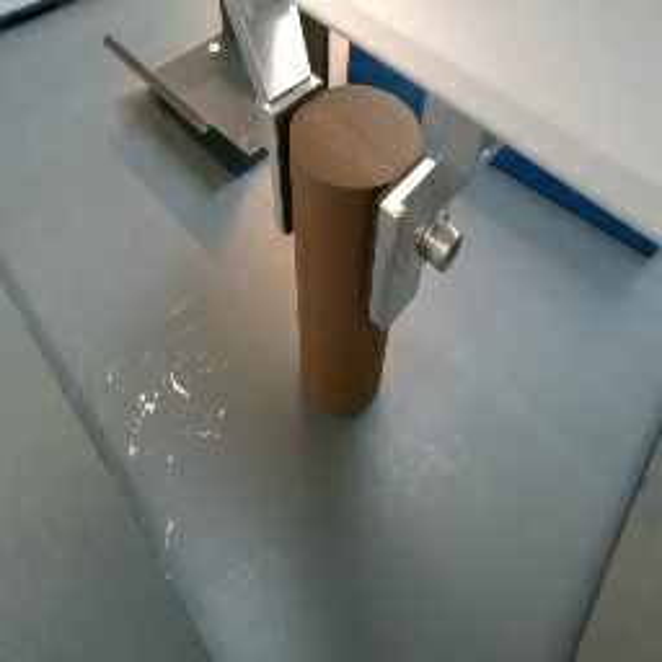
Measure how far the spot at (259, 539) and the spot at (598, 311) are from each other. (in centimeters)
About 19.8 cm.
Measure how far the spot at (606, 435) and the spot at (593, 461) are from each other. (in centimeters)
About 1.4 cm.
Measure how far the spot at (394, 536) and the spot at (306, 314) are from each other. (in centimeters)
About 7.8 cm.
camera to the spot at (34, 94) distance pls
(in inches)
About 12.4 in.
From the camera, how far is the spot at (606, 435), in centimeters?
About 18.6 cm.
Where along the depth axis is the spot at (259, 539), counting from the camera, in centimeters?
About 16.6 cm.
